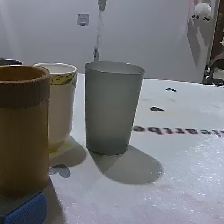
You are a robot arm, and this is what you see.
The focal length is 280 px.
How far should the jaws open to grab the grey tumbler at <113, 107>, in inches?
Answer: 2.6 in or so.
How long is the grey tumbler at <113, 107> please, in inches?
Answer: I'd say 5.1 in.
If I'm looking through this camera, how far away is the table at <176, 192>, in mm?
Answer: That's 309 mm.
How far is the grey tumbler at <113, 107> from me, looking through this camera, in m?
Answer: 0.339 m, roughly.
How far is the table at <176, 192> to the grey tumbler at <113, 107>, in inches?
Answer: Looks like 5.0 in.
